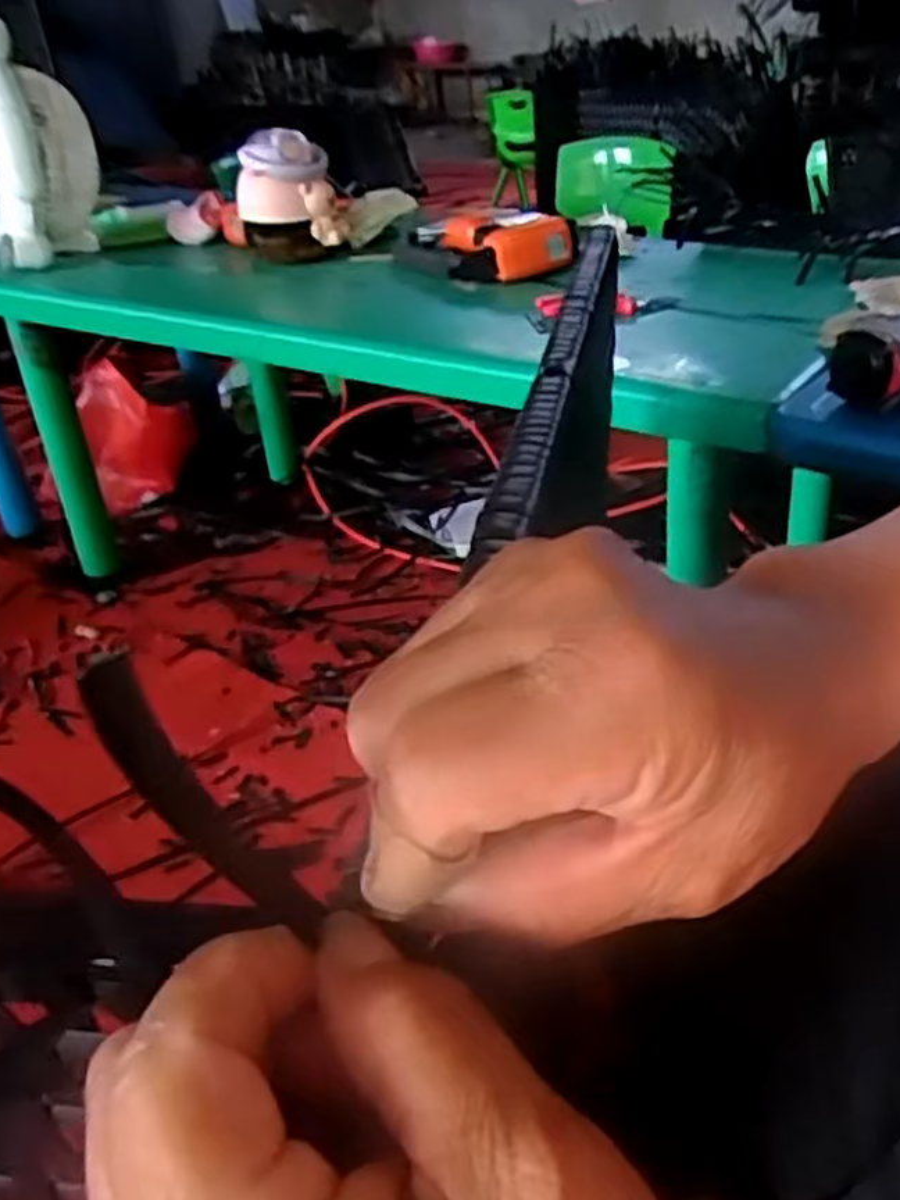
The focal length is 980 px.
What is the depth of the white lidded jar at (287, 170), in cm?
122.7
